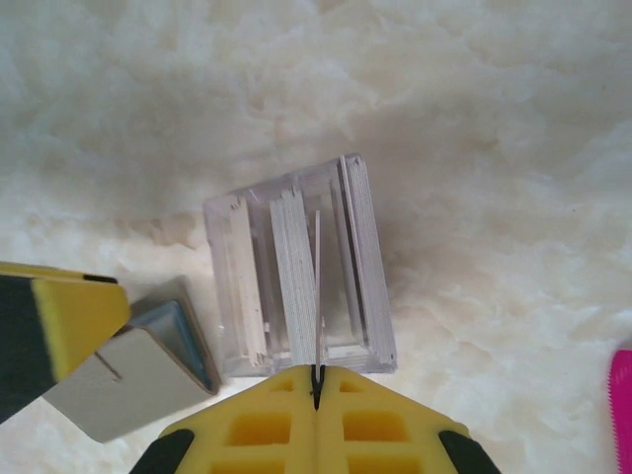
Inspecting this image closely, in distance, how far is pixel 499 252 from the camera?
0.220 m

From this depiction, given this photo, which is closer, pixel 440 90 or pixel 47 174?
pixel 440 90

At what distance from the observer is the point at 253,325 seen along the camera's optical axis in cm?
20.2

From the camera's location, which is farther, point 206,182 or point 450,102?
point 206,182

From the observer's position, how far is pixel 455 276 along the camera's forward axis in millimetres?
226

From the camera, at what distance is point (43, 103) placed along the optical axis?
338 mm

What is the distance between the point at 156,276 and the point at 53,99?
191mm

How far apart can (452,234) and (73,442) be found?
1.080 feet

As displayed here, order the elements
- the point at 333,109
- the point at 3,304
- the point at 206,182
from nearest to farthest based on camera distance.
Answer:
the point at 3,304 → the point at 333,109 → the point at 206,182

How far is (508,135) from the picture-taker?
0.222m

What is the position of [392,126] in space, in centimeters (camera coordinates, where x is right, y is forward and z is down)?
(4.8, 24.2, -7.1)

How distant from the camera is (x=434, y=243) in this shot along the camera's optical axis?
0.231m

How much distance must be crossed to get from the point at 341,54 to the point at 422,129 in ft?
0.248

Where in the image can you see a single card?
[319, 286]

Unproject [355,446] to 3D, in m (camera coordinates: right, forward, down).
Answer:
(0.006, 0.060, 0.032)

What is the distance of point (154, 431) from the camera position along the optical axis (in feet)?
0.931

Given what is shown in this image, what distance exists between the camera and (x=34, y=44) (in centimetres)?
34.6

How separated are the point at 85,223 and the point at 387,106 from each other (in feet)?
0.834
